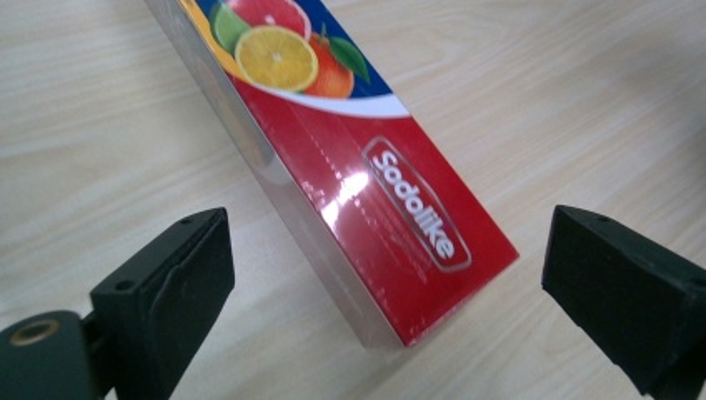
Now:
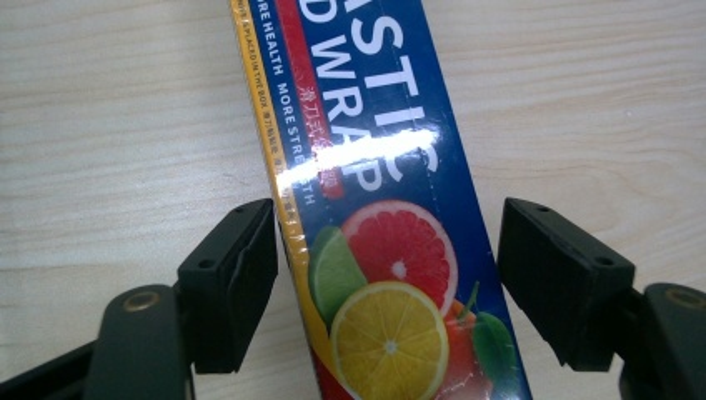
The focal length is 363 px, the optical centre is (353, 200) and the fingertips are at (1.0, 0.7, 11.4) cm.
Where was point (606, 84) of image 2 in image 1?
out of view
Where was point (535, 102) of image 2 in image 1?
out of view
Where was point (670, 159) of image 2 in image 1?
[461, 17]
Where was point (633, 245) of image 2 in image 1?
[459, 67]
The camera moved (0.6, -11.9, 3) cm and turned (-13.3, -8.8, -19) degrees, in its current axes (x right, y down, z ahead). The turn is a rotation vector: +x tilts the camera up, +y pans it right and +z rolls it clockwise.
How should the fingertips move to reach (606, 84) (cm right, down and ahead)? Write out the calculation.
Same point in image 1: out of view, so can't triangulate
Estimated depth ≈ 16.4 cm
Right of the camera ≈ 11.6 cm
Down from the camera ≈ -5.3 cm
Offset = (right, down, depth) - fingertips = (11.6, -5.3, 16.4) - (1.0, 0.7, 11.4) = (10.6, -6.0, 5.0) cm
Between the fingers? no
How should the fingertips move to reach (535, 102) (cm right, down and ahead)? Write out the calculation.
Same point in image 1: out of view, so can't triangulate
Estimated depth ≈ 15.8 cm
Right of the camera = (x - centre x) * depth / focal length = (535 - 353) * 15.8 / 363 = 7.9 cm
Down from the camera = (y - centre y) * depth / focal length = (102 - 200) * 15.8 / 363 = -4.3 cm
Offset = (right, down, depth) - fingertips = (7.9, -4.3, 15.8) - (1.0, 0.7, 11.4) = (6.9, -5.0, 4.4) cm
Between the fingers? no
